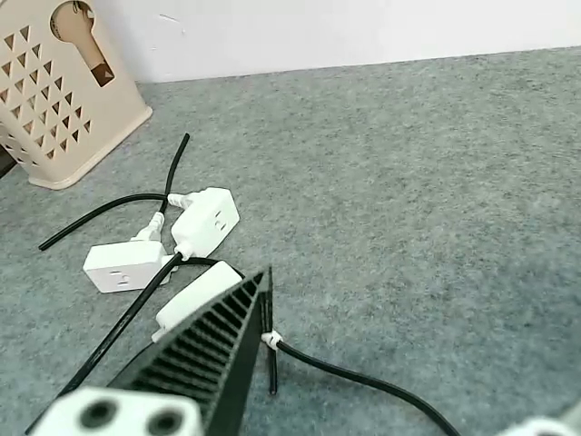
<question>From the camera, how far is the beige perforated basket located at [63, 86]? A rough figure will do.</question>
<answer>Approximately 37 centimeters.</answer>
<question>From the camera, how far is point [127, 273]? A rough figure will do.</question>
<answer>Approximately 26 centimeters.</answer>
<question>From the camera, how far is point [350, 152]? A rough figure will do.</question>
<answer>Approximately 33 centimeters.</answer>
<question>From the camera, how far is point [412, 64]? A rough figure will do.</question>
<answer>Approximately 41 centimeters.</answer>
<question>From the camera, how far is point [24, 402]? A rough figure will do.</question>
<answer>Approximately 23 centimeters.</answer>
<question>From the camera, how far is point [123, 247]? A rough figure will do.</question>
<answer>Approximately 27 centimeters.</answer>
